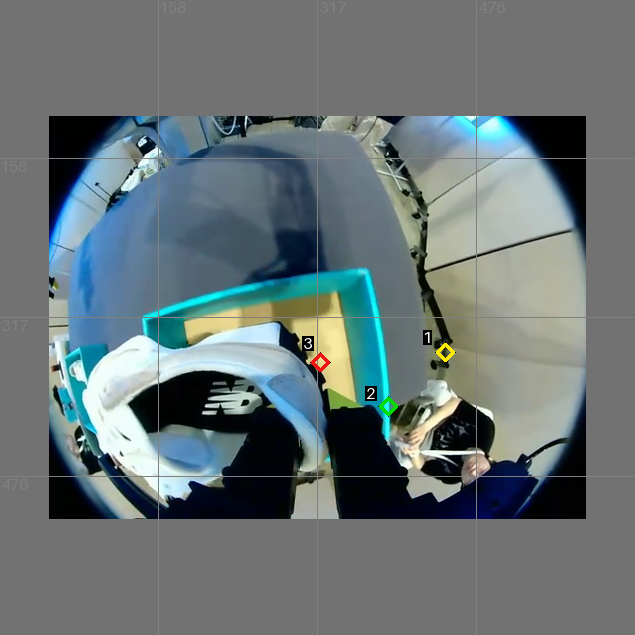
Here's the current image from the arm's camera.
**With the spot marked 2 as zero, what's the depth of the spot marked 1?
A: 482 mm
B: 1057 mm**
B

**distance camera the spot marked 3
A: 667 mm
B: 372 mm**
B

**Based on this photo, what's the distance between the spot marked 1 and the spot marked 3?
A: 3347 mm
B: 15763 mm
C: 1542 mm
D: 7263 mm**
C

